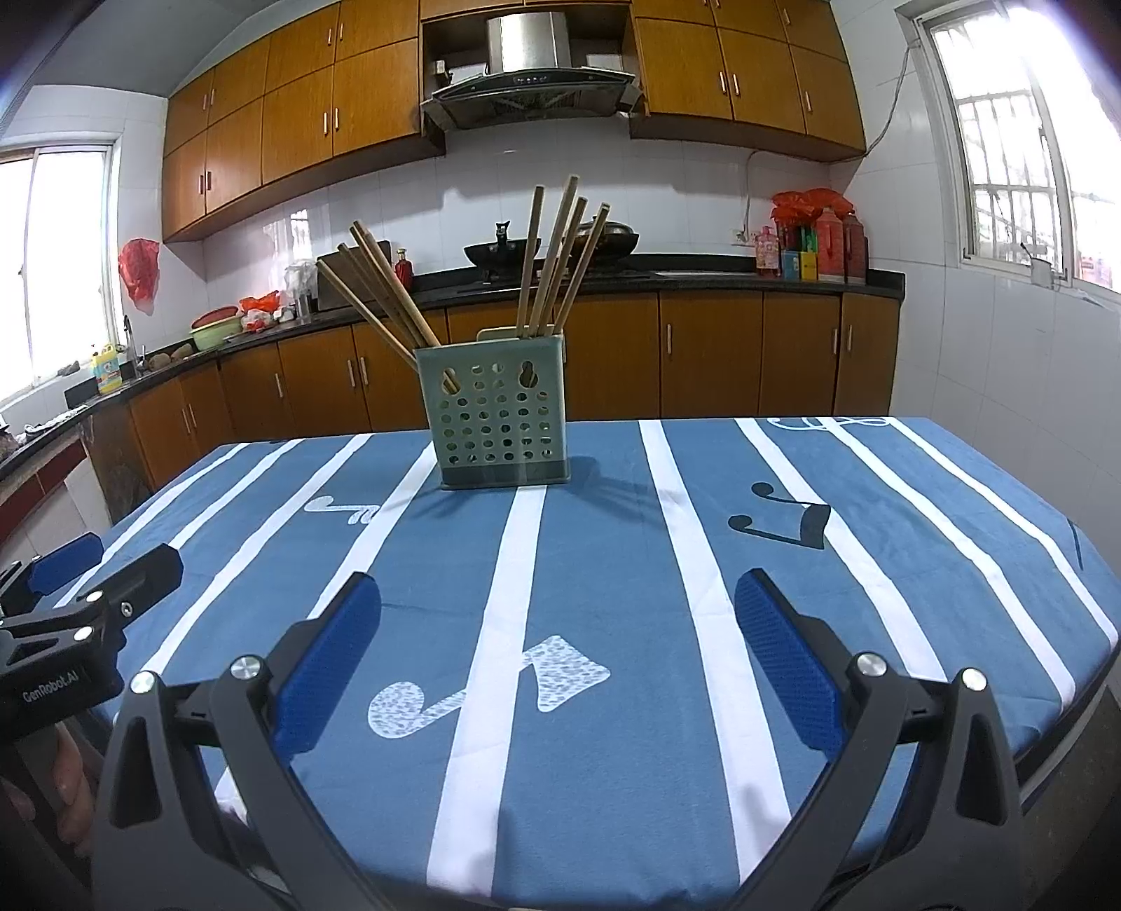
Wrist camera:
Could you tell me the width of the green perforated utensil holder (cm)? -> About 12.8 cm.
So how far is the black music note seen at (811, 530) from the blue striped cloth seen at (558, 719) (cm)? -> Roughly 25.4 cm.
Is the blue striped cloth or the green perforated utensil holder the nearer one? -> It's the blue striped cloth.
